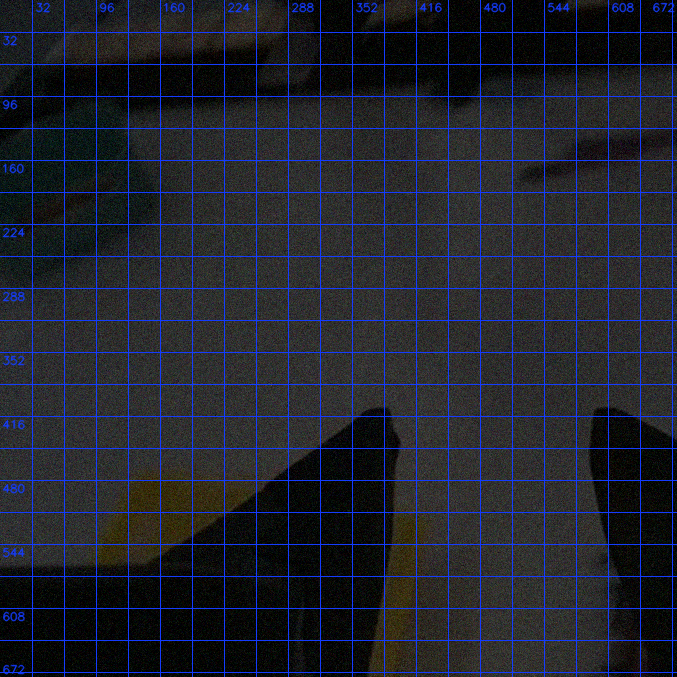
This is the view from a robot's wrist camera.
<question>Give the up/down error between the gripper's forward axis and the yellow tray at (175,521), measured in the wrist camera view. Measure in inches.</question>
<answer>Estimate: 6.0 in down.</answer>
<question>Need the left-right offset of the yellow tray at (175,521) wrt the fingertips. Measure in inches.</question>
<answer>Looks like 5.8 in left.</answer>
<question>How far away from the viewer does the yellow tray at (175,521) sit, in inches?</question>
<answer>Estimated at 13.1 in.</answer>
